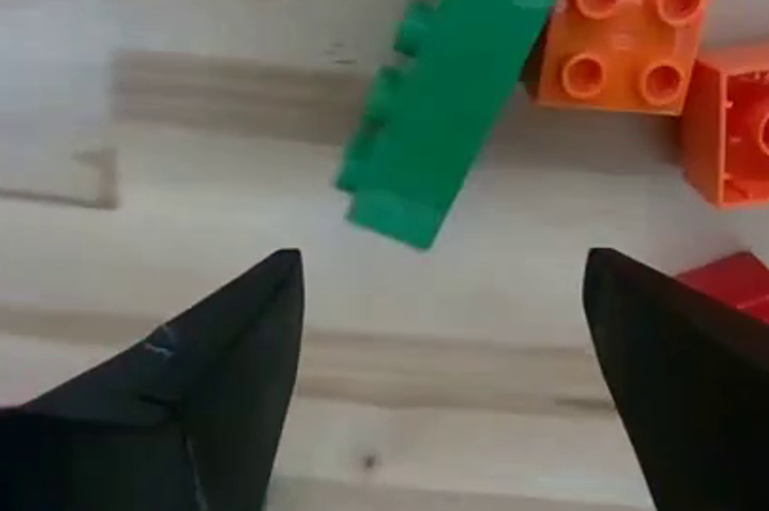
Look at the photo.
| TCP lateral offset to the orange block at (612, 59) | Right 3.3cm |
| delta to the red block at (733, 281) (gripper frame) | Right 7.4cm, down 2.5cm, forward 4.1cm |
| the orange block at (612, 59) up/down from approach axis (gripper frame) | Up 3.3cm |
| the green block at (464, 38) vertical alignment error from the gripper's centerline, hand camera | Up 3.9cm |
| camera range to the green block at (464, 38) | 11.5cm |
